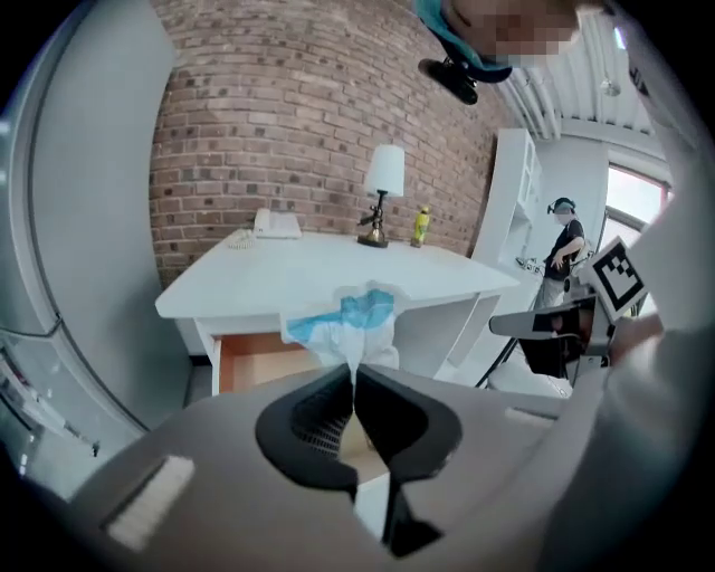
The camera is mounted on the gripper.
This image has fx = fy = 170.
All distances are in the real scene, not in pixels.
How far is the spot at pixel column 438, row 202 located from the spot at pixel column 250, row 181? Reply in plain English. Roughly 43.0 inches.
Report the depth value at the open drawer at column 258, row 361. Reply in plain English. Close to 14.1 inches.
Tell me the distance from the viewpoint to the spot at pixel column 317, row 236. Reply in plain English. Its depth is about 26.7 inches.
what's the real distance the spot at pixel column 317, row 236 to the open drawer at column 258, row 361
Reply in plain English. I'd say 20.0 inches.
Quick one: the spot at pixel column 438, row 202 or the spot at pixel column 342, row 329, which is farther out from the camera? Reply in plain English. My answer is the spot at pixel column 438, row 202.
